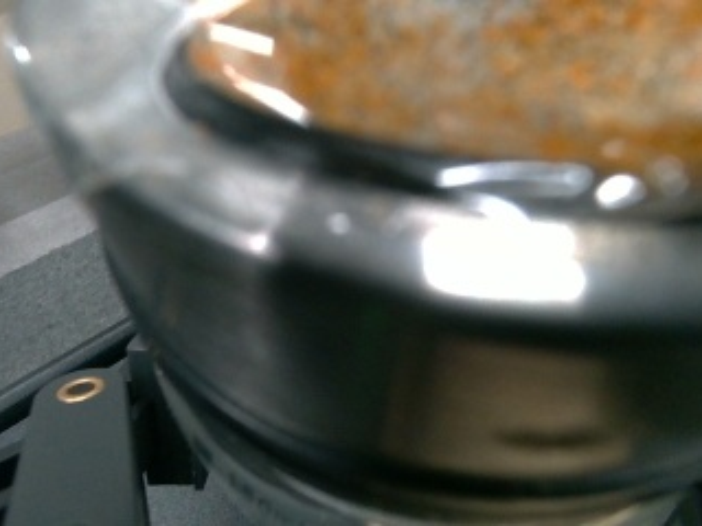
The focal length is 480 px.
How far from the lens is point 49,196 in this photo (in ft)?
6.615

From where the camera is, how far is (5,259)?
1801 mm

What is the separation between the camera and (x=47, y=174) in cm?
209.4

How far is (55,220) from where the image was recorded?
1.940 metres

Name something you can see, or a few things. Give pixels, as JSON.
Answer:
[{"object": "jar", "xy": [444, 272]}]
